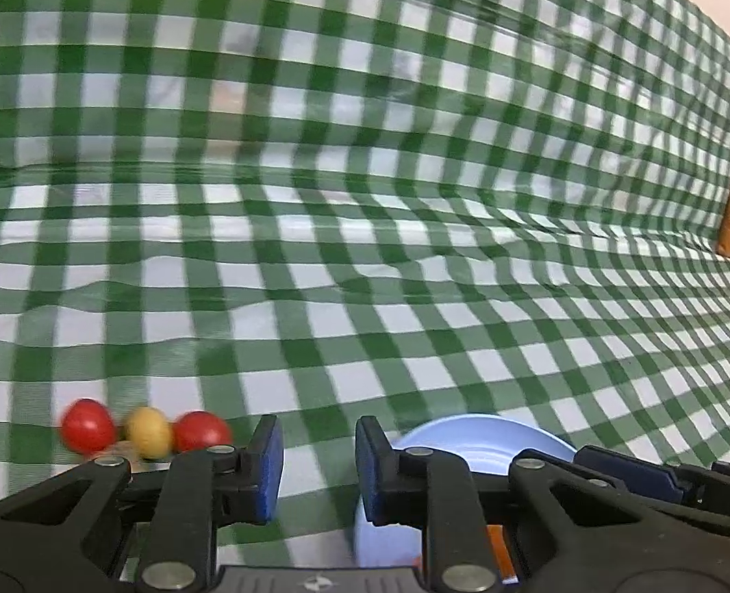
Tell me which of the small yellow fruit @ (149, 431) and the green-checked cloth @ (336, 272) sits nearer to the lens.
The small yellow fruit.
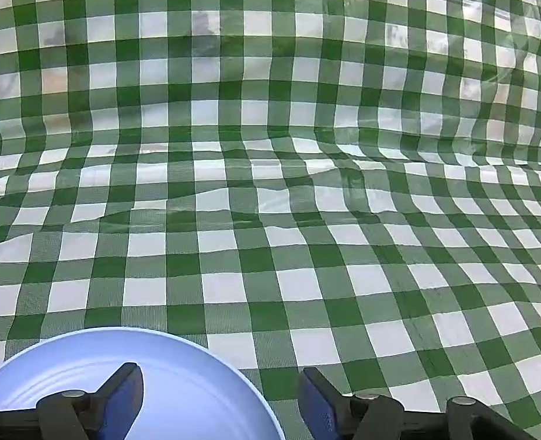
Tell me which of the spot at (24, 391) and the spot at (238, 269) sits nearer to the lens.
The spot at (24, 391).
